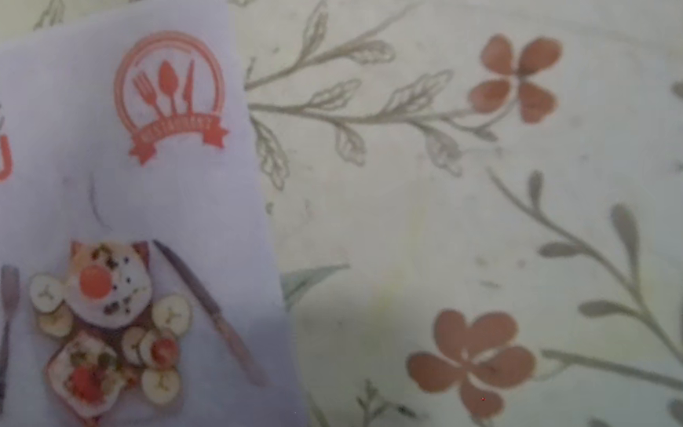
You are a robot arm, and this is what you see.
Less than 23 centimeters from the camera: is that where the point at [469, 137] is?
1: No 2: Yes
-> 2
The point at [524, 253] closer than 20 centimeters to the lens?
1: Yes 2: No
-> 1
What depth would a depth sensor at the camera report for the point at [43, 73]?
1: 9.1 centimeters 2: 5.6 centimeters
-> 1
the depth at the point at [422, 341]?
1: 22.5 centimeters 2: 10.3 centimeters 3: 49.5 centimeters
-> 2
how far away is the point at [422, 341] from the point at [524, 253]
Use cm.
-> 2.3 centimeters
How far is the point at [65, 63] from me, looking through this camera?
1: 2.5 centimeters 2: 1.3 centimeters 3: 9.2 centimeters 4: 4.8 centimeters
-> 3
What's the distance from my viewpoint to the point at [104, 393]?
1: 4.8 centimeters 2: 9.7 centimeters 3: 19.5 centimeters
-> 2
